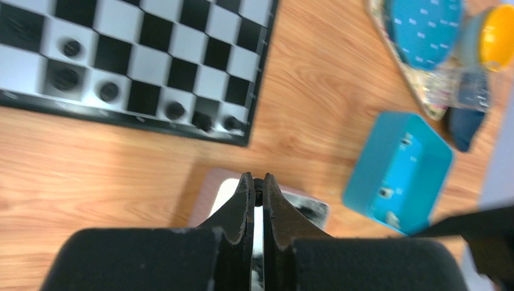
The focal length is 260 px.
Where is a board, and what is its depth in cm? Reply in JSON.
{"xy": [148, 65], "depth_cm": 25.0}
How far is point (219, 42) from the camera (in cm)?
28.0
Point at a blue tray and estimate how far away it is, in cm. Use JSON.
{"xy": [423, 22], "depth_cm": 44.9}
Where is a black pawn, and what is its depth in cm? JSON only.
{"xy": [110, 90], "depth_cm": 23.5}
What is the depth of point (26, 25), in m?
0.202
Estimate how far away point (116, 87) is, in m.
0.236
